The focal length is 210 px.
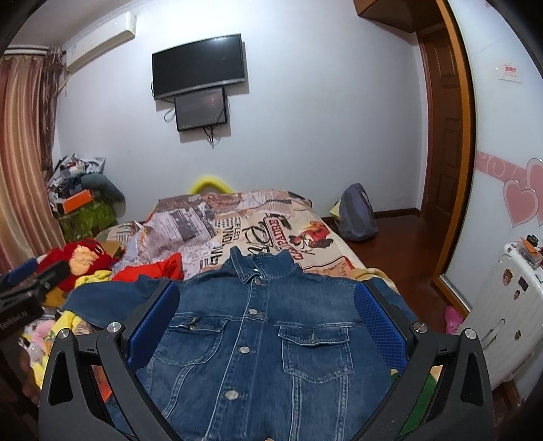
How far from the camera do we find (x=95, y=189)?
1.28 metres

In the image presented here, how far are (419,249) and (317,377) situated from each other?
1612 millimetres

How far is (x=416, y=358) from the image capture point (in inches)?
1.81

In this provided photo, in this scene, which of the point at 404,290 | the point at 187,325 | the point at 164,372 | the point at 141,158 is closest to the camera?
the point at 164,372

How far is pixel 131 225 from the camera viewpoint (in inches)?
42.45

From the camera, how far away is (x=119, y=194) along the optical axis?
59.49 inches

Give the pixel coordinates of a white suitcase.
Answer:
[502,315]

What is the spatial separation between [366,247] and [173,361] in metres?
1.54

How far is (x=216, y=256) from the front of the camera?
61.5 centimetres

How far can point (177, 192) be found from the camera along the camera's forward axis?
1.63m

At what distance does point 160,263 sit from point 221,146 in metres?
1.19

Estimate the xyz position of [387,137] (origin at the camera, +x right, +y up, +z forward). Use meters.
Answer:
(1.114, 0.796, 1.535)

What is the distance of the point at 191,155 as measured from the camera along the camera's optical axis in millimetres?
1512

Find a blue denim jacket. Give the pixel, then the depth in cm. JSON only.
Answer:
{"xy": [261, 343], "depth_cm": 31.2}

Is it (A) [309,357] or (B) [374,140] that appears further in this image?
(B) [374,140]

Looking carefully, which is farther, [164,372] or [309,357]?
[309,357]

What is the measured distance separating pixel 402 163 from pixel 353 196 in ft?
2.38

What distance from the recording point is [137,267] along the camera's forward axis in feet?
1.82

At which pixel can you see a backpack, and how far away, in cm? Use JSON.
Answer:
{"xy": [356, 214], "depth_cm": 154.3}

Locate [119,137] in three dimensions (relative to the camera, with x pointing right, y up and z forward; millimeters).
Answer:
(-1243, 746, 1357)
